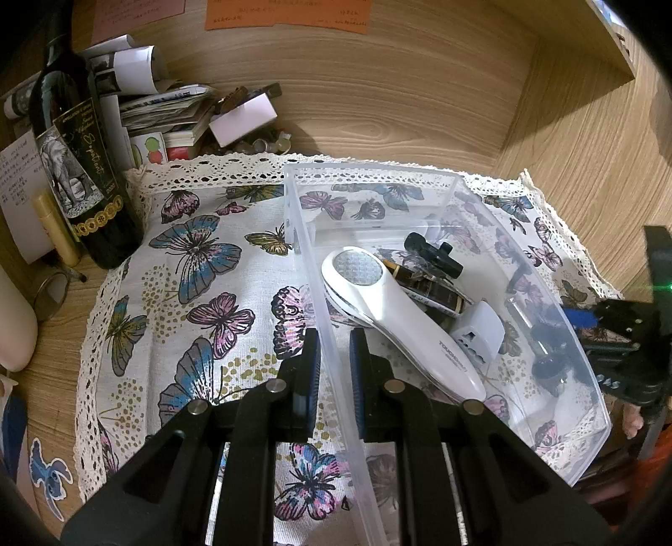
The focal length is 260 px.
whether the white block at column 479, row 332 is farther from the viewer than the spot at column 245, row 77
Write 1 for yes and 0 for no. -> 0
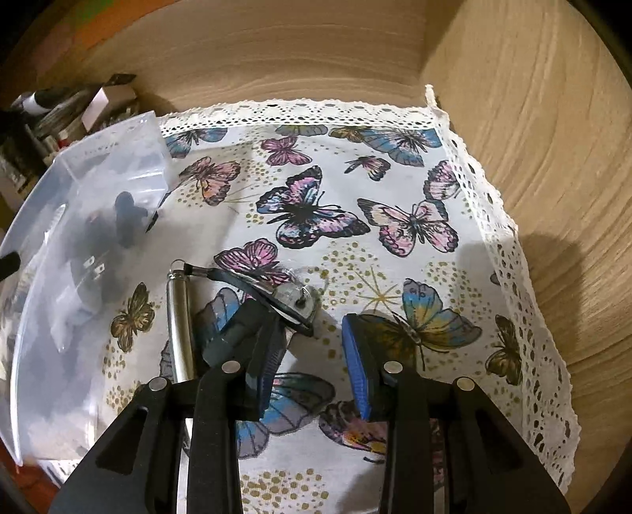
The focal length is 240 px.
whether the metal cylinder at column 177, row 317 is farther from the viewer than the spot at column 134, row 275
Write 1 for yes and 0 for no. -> 0
